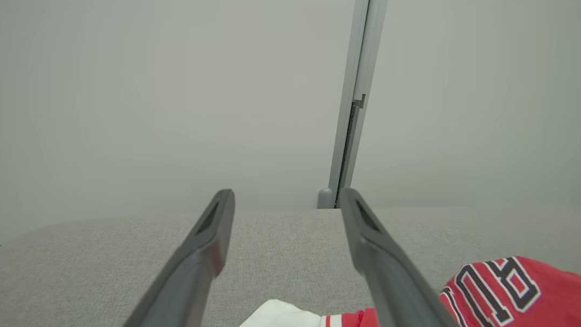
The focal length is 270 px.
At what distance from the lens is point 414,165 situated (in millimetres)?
765

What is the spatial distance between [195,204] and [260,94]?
1.131 ft

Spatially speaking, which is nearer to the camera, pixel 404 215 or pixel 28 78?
pixel 404 215

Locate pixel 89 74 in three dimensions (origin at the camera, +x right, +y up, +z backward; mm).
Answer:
(-431, 192, -569)

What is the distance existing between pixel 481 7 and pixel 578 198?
839 mm

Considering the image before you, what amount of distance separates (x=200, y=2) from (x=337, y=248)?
54.6 centimetres

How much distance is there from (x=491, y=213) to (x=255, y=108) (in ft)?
1.740

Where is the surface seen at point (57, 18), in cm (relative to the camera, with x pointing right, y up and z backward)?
(-46.3, 29.0, -52.2)

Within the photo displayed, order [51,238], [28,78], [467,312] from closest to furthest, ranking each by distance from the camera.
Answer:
[467,312]
[51,238]
[28,78]

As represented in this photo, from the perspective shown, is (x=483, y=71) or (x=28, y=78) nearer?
(x=28, y=78)

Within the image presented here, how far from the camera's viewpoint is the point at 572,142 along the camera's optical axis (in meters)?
0.802

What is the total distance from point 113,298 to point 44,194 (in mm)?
619

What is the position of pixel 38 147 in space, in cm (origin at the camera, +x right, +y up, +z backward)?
(-59.2, 3.9, -61.0)

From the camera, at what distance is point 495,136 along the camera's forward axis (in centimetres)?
75.9

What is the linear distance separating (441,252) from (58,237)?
49.9cm

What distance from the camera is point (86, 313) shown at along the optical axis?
0.742ft

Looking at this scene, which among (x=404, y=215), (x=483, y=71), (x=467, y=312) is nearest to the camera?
(x=467, y=312)

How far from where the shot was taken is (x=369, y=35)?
0.618 meters

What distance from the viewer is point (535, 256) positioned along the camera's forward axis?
329 mm

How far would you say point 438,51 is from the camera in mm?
646

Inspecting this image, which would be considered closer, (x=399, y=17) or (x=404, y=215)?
(x=404, y=215)

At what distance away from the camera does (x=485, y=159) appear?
78.7cm

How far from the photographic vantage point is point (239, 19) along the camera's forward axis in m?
0.571
